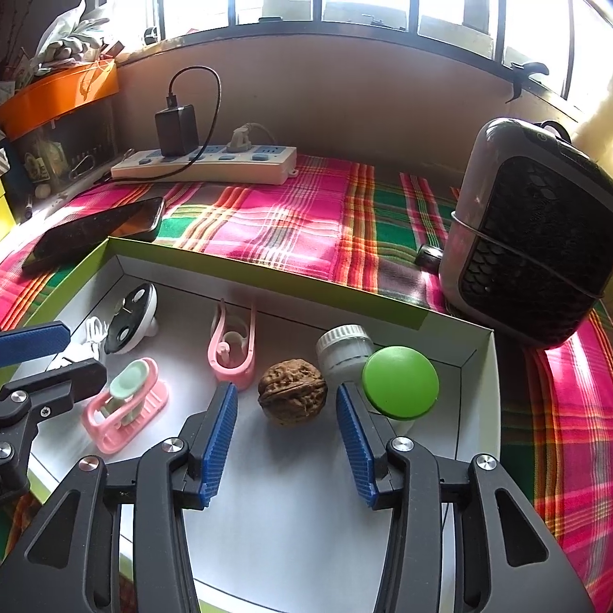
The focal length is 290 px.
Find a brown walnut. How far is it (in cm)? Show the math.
Position in the image: (292, 397)
Endpoints: (259, 402), (324, 381)
Span in the image = √((324 - 259)² + (402 - 381)²) = 68 px
Actual span ≈ 2.9 cm
Distance from the camera = focal length × actual span / span in the image = 290 × 2.9 / 68 = 12.4 cm
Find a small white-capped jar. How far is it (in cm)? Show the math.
Position in the image: (343, 347)
Endpoints: (317, 357), (370, 355)
Span in the image = √((370 - 317)² + (357 - 355)²) = 53 px
Actual span ≈ 2.4 cm
Distance from the camera = focal length × actual span / span in the image = 290 × 2.4 / 53 = 13.1 cm
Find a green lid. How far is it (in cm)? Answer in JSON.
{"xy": [400, 382], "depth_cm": 10.6}
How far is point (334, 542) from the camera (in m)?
0.091
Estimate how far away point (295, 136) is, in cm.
39.4
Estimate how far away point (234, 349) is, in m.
0.137
